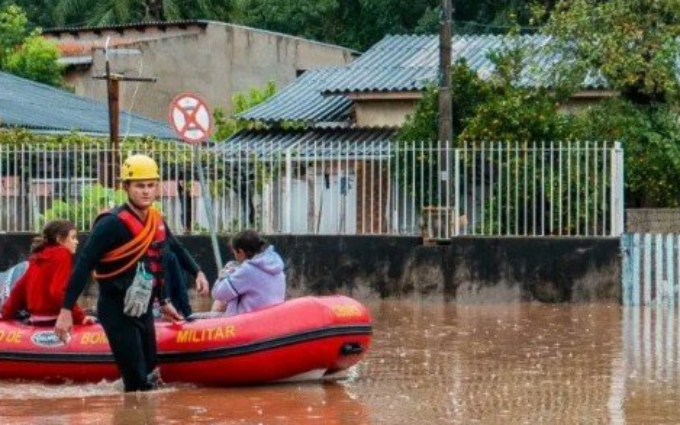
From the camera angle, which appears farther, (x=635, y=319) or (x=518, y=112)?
(x=518, y=112)

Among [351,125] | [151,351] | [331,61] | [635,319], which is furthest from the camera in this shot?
[331,61]

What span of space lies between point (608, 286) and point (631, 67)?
20.1 ft

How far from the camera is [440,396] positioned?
15238 mm

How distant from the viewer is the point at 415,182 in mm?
28323

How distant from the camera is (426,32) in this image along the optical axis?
5527 centimetres

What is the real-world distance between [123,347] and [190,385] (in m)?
1.10

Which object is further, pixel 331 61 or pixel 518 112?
pixel 331 61

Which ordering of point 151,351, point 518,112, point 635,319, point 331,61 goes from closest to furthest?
1. point 151,351
2. point 635,319
3. point 518,112
4. point 331,61

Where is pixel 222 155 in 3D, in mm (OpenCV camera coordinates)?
(-1742, -839, 29359)

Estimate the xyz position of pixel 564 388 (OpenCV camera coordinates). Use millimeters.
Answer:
(1810, 1413, 15890)

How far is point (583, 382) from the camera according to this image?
53.7ft

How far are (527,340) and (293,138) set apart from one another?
53.9 ft

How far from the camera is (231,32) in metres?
50.7

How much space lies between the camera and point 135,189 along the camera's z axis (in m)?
14.7

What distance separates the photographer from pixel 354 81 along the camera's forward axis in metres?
37.9

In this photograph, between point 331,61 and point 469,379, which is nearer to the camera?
point 469,379

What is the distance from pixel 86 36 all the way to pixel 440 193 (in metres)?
26.3

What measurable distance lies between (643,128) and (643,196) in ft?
3.84

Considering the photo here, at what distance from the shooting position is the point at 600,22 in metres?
32.7

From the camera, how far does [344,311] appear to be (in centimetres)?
1592

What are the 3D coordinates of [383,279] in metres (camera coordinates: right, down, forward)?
(0.62, 0.96, 28.33)

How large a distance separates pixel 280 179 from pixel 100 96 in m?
23.9
